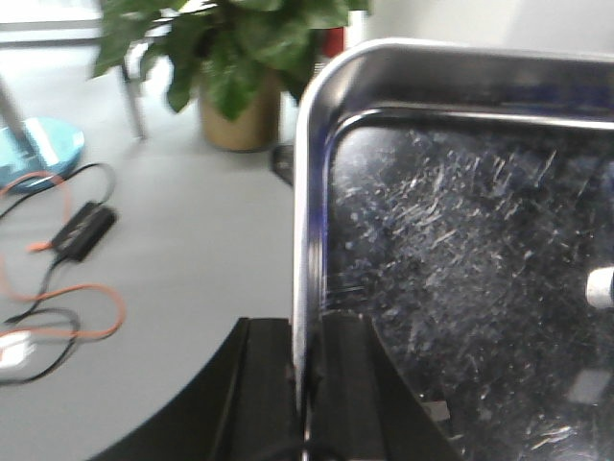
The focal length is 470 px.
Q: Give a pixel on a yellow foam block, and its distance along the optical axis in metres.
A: Not in this picture
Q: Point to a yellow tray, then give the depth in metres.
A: No yellow tray in this image
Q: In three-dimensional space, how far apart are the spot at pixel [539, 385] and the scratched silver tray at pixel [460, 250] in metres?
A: 0.064
